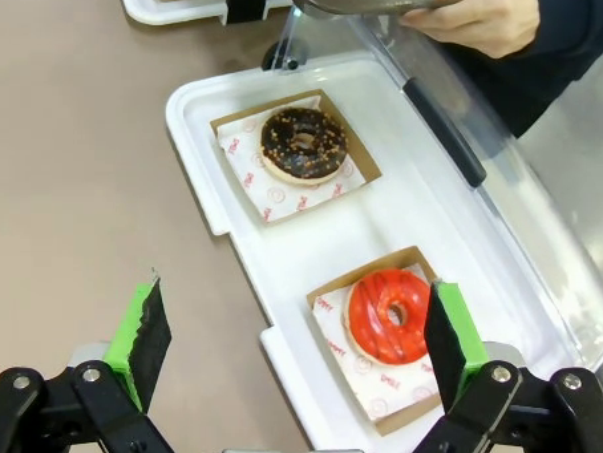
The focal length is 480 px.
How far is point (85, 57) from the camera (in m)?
0.549
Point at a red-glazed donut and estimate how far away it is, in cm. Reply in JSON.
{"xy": [384, 292], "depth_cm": 42.4}
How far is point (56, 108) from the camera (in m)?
0.503
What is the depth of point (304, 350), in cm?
41.0
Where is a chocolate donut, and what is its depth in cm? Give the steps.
Location: (304, 144)
Edges: (262, 146), (345, 146)
Apparent size = 345 - 262 = 83 px
True size: about 9.0 cm
Distance from the camera = focal length * true size / apparent size = 480 * 9.0 / 83 = 52.0 cm
